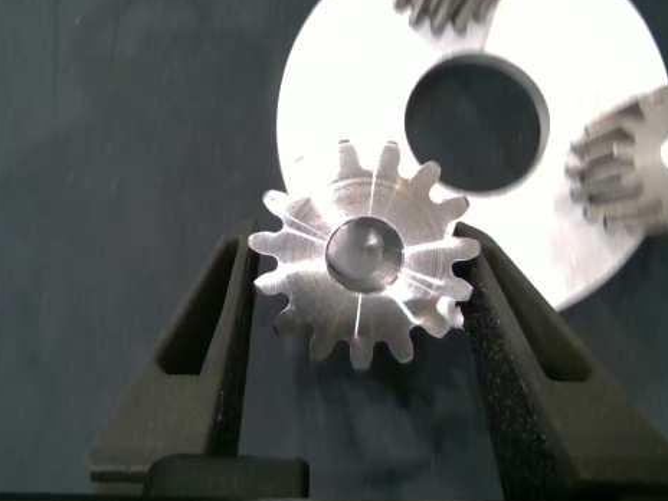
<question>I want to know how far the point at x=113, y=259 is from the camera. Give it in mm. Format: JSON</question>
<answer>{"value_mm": 160}</answer>
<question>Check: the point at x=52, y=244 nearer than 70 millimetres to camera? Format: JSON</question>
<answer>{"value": false}</answer>
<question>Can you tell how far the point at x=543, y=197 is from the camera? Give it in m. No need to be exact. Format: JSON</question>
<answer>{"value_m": 0.17}</answer>
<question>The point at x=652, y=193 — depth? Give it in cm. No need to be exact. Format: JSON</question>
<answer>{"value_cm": 15}</answer>
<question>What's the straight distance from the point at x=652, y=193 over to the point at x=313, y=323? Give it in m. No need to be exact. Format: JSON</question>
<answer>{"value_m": 0.12}</answer>
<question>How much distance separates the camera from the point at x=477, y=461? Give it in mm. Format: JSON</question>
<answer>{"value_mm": 168}</answer>
